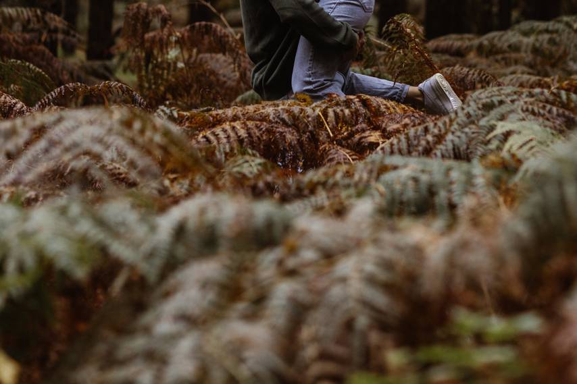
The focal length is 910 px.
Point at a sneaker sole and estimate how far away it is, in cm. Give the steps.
Position in the image: (448, 90)
Endpoints: (436, 73), (459, 106)
Span in pixels = √((459 − 436)² + (106 − 73)²) = 40 px
Real span ≈ 16.2 cm
Distance = focal length × real span ÷ span in pixels = 910 × 16.2 ÷ 40 = 368.6 cm
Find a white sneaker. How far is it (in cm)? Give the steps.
Position in the image: (439, 95)
Endpoints: (425, 79), (453, 111)
Span in pixels = √((453 − 425)² + (111 − 79)²) = 43 px
Real span ≈ 16.8 cm
Distance = focal length × real span ÷ span in pixels = 910 × 16.8 ÷ 43 = 355.5 cm
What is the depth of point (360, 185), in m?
2.550
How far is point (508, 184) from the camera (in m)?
2.486
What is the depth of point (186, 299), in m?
2.155
